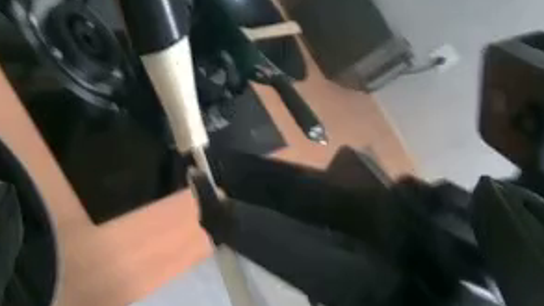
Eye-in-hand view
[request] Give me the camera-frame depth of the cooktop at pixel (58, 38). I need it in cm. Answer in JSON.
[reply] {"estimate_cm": 70.6}
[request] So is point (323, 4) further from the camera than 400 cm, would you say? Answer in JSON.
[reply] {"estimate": false}
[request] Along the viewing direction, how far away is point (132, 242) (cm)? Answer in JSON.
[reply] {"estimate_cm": 66.6}
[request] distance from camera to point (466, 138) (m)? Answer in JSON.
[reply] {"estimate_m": 2.103}
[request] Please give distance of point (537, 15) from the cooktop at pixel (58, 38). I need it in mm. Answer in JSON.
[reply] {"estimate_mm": 1738}
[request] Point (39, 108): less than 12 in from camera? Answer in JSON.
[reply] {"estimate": false}
